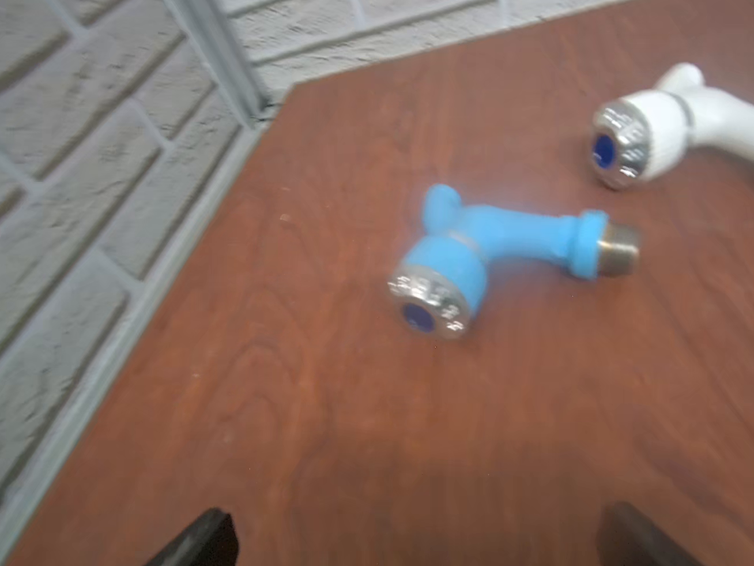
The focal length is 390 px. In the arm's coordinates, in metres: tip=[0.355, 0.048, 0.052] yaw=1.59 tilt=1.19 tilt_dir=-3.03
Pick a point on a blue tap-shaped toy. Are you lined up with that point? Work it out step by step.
Blue tap-shaped toy: pixel (481, 254)
Where the gripper would land if lowered straight down: (453, 553)
Error right in the image ≈ 0.022 m
Error up in the image ≈ 0.100 m
Image right, in the arm's axes = (cos(yaw), sin(yaw)) = (cos(1.59), sin(1.59)) = (-0.019, 1.000)
Image up, in the arm's axes = (-sin(yaw), cos(yaw)) = (-1.000, -0.019)
Move = error right × image right + error up × image up = 0.022 × (-0.019, 1.000) + 0.100 × (-1.000, -0.019) = (-0.100, 0.020) m
New position = tip + move = (0.355, 0.048) + (-0.100, 0.020) = (0.255, 0.068) m
Length of the move = √((-0.100)² + 0.020²) = 0.102 m
Lined up (within 0.02 m)? 0.102 ≥ 0.02, so no
